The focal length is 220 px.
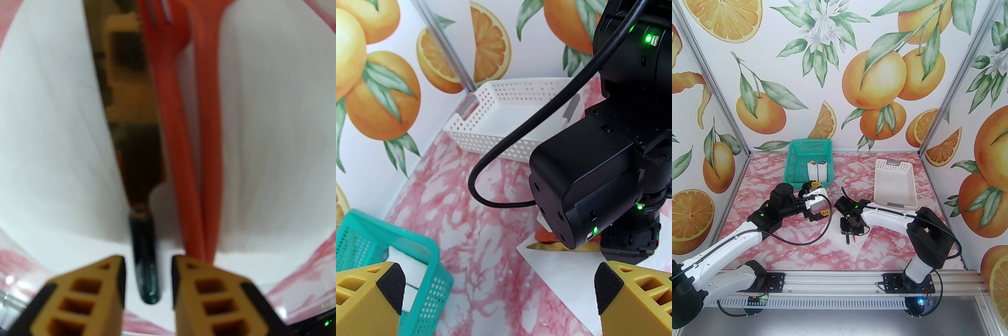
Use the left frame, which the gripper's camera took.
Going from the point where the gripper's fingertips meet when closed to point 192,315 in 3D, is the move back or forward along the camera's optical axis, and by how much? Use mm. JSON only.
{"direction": "back", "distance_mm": 42}

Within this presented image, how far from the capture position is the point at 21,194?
3.78 inches

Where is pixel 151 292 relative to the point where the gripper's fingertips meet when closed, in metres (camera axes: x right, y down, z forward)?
(-0.002, 0.023, 0.012)

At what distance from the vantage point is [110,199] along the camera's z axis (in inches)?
3.61

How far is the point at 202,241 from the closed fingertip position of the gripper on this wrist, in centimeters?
2.5

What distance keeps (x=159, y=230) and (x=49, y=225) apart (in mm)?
61

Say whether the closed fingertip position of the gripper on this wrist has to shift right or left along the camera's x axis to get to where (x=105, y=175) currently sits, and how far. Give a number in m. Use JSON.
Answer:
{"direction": "left", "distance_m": 0.019}

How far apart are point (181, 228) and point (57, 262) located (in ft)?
0.297

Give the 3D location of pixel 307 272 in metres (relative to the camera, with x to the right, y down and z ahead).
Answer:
(0.102, 0.076, 0.116)

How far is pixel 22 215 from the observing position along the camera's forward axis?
0.339 ft

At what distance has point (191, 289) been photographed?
6.3 cm

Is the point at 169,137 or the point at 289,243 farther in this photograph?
the point at 289,243

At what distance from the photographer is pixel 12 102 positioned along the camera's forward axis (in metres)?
0.074

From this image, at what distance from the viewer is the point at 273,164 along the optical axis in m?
0.080

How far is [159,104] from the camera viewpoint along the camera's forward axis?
6.9 centimetres

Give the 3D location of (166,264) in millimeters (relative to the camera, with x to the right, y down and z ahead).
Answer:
(0, 51, 107)

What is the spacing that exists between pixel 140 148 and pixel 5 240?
135 mm

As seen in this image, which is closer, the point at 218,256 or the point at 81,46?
the point at 81,46

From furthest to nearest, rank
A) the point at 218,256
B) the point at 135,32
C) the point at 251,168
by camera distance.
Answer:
the point at 218,256
the point at 251,168
the point at 135,32

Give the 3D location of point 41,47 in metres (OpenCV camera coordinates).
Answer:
(-0.048, -0.046, 0.064)

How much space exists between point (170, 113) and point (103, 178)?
0.039m

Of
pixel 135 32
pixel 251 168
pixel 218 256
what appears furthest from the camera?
pixel 218 256

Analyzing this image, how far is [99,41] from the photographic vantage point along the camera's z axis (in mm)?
59

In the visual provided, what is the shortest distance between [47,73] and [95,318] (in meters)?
0.086

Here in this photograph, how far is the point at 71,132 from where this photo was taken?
0.079 m

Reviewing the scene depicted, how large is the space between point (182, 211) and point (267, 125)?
0.152 feet

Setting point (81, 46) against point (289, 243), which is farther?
point (289, 243)
